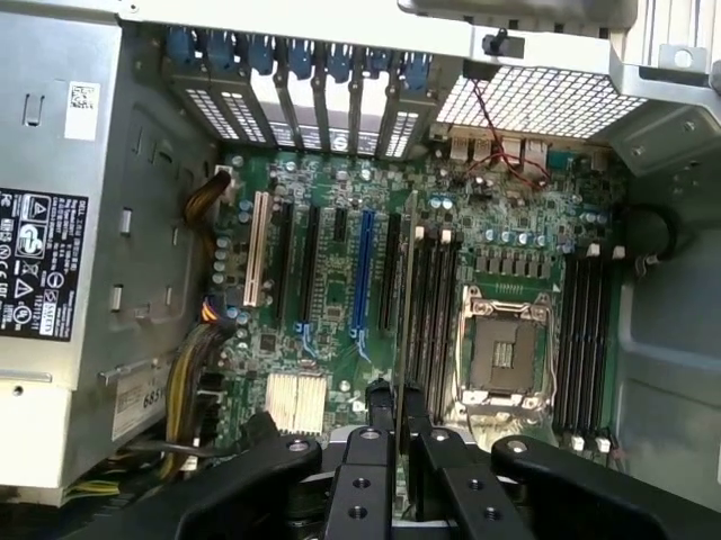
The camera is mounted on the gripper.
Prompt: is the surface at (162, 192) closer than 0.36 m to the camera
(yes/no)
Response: Yes.

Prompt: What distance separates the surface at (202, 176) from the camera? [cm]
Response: 32.1 cm.

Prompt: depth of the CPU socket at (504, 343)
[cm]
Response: 34.6 cm.

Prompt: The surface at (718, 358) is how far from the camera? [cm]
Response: 25.5 cm.

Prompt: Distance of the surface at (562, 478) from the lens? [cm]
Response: 9.0 cm.

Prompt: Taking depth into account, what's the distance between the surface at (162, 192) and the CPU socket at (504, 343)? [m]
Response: 0.265 m.

